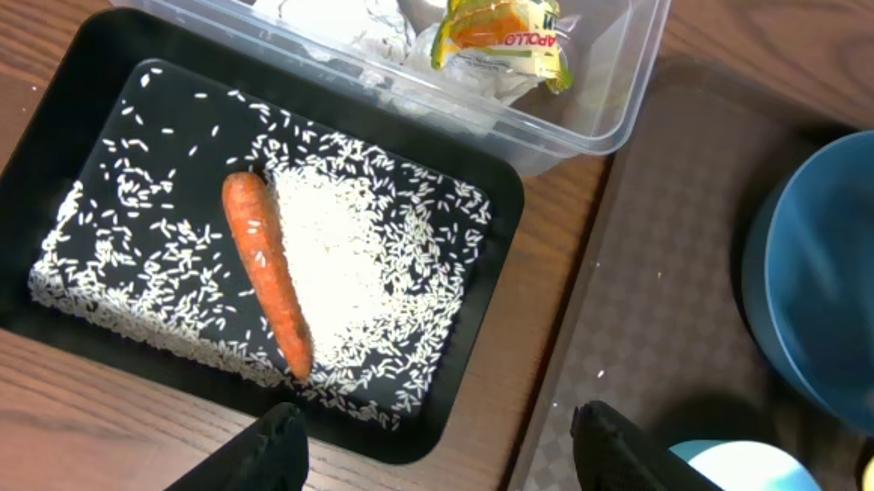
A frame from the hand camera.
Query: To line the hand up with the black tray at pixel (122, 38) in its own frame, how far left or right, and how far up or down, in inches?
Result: 7.4 inches left / 2.4 inches up
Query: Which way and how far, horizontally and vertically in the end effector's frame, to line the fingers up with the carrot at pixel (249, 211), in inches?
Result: 4.2 inches left / 1.2 inches down
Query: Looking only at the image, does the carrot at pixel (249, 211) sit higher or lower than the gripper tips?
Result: higher
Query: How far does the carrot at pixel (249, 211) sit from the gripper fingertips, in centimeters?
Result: 22.5 centimeters
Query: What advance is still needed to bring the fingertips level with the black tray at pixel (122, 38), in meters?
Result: 0.247 meters
